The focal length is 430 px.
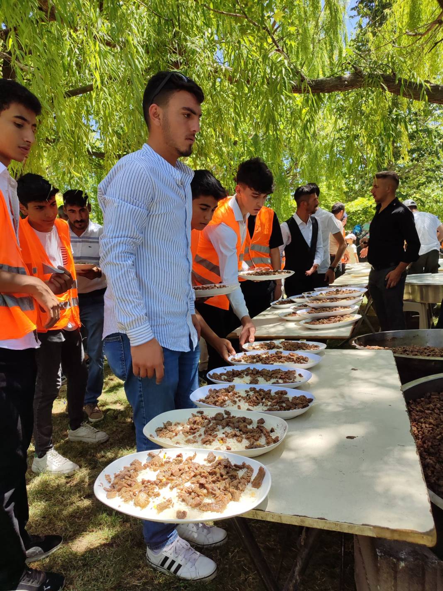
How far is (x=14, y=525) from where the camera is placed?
1.66 m

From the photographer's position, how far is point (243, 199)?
3320 mm

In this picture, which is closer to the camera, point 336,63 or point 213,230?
point 213,230

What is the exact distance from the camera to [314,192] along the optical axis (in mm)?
4965

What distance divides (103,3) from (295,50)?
2.47 meters

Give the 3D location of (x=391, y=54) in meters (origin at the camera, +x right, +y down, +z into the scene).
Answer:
(1.76, -2.49, 4.46)

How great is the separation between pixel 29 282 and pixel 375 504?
1.38 m

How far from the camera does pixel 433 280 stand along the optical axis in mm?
4449

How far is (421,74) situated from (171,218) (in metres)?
4.86

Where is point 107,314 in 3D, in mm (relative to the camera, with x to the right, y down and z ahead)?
(-427, 71, 1614)

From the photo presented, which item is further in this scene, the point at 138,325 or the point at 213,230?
the point at 213,230

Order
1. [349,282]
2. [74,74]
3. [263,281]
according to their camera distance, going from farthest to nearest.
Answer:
[349,282] → [263,281] → [74,74]

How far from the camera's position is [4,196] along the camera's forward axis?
1.65 meters

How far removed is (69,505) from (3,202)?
1835mm

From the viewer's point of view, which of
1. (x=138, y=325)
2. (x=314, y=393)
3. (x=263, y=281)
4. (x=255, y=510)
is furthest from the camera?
(x=263, y=281)

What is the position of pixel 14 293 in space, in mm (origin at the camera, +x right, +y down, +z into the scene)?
(-794, -9, 1647)

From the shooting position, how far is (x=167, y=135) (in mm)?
1596

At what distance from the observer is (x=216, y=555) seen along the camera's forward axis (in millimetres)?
2025

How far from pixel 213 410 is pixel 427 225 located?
634cm

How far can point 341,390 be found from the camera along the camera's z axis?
1762 millimetres

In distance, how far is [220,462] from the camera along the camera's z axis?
1227 mm

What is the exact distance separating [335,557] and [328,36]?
5.17 metres

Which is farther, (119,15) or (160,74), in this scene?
(119,15)
